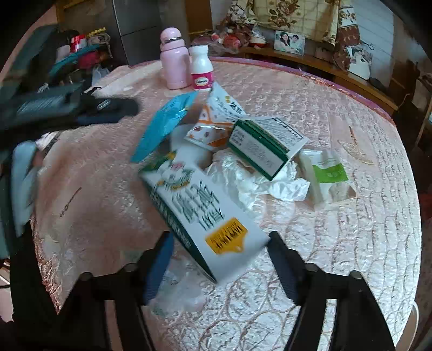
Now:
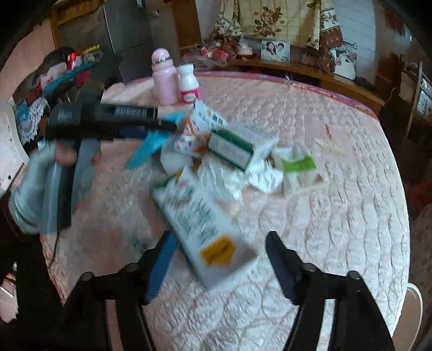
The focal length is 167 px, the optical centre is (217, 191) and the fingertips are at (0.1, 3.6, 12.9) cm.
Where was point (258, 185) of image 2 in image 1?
[279, 195]
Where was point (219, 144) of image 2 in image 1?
[243, 141]
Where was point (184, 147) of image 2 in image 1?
[198, 137]
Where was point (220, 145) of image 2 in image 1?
[244, 142]
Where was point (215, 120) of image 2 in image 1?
[233, 109]
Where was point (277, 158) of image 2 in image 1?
[308, 163]
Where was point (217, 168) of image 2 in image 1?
[232, 170]
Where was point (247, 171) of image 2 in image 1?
[273, 179]
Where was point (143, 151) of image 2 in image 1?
[150, 139]
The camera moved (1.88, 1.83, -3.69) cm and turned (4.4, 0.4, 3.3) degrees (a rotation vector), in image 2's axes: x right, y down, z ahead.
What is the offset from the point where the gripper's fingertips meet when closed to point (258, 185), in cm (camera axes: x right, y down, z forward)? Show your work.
In image 1: (279, 195)
Lens distortion: too large to triangulate
Depth ≈ 18.1 cm
Right of the camera = (x − centre x) × depth / focal length = (258 − 217) × 18.1 / 167 = 4.4 cm
Down from the camera = (y − centre y) × depth / focal length = (185 − 191) × 18.1 / 167 = -0.7 cm
Offset = (right, down, depth) − fingertips = (4.4, -0.7, 18.1) − (0.1, 3.6, 12.9) = (4.3, -4.3, 5.2) cm
If I closed now, would that point be between the fingertips? no
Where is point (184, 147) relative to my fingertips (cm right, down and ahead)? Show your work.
In image 1: (198, 137)
Lens distortion: too large to triangulate
Depth ≈ 19.3 cm
Right of the camera ≈ -4.0 cm
Down from the camera ≈ -5.3 cm
Offset = (right, down, depth) − fingertips = (-4.0, -5.3, 19.3) − (0.1, 3.6, 12.9) = (-4.1, -8.9, 6.4) cm
If I closed now, would that point be between the fingertips? no
